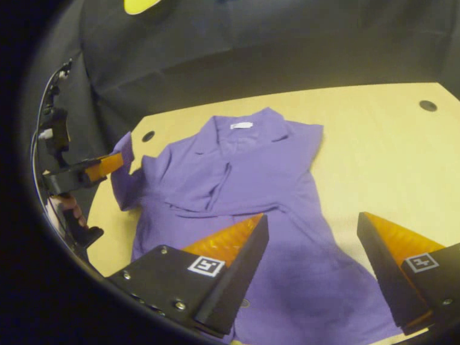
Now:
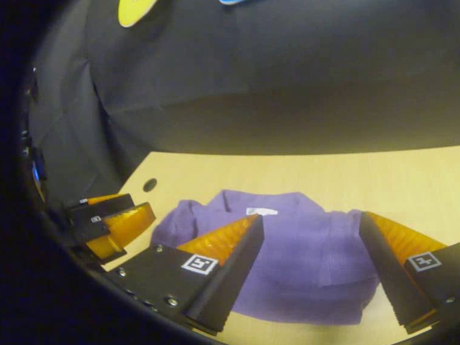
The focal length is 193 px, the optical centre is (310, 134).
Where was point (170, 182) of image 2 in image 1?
[166, 130]
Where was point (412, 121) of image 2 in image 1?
[341, 66]
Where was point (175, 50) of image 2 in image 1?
[178, 27]
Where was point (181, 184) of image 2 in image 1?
[175, 129]
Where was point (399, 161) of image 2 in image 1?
[335, 94]
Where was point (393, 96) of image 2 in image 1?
[325, 50]
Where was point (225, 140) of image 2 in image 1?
[210, 92]
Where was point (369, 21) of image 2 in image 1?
[307, 5]
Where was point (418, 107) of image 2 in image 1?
[344, 56]
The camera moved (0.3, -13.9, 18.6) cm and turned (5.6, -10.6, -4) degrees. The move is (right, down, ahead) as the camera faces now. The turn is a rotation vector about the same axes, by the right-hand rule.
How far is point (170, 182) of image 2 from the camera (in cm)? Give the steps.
Match in image 1: (166, 130)
Lens distortion: too large to triangulate
Depth by eye ≈ 38.9 cm
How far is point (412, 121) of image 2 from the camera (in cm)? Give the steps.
Match in image 1: (341, 66)
Lens distortion: too large to triangulate
Depth by eye ≈ 35.8 cm
